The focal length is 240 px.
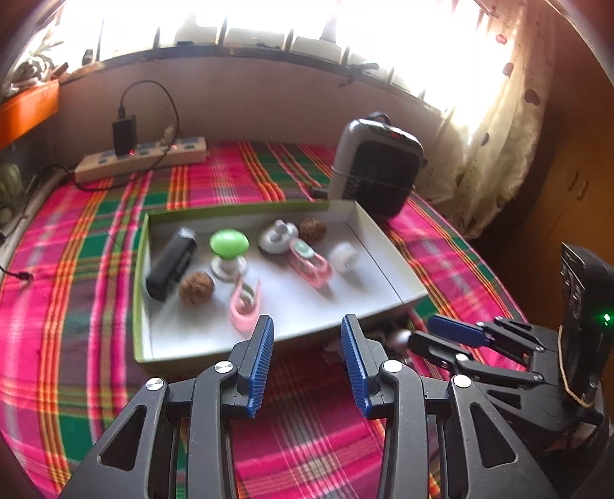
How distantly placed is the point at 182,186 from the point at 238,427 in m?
0.303

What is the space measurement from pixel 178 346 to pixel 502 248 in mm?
1078

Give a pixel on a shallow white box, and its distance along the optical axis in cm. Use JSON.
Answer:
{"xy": [388, 269], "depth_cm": 25.0}

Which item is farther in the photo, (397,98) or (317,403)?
(397,98)

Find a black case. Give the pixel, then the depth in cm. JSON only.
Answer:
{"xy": [171, 265], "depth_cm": 16.6}

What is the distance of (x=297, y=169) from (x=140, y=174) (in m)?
0.278

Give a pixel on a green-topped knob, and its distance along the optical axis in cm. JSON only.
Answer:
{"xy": [229, 246], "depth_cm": 19.0}

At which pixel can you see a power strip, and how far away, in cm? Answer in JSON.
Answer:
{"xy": [142, 159], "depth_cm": 29.3}

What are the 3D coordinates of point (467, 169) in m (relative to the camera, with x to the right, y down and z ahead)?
(0.531, -0.301, 0.605)

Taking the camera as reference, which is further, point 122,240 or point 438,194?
point 438,194

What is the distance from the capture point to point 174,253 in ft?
0.568

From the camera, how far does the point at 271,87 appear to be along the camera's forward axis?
39.7 centimetres

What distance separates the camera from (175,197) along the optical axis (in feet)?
0.885

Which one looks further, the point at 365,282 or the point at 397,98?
the point at 397,98

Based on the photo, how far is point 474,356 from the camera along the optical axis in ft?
0.668

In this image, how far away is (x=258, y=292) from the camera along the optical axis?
18.5 centimetres

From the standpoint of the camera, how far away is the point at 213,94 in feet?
1.196

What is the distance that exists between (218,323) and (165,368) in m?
0.060

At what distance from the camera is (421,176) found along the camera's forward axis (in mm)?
716

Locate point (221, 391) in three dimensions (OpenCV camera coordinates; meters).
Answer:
(-0.029, 0.044, 0.068)

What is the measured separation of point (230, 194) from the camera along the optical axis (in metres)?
0.301

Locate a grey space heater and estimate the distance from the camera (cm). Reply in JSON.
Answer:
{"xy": [378, 165], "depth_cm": 27.0}

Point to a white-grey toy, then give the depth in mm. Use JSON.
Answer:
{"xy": [277, 235], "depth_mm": 229}
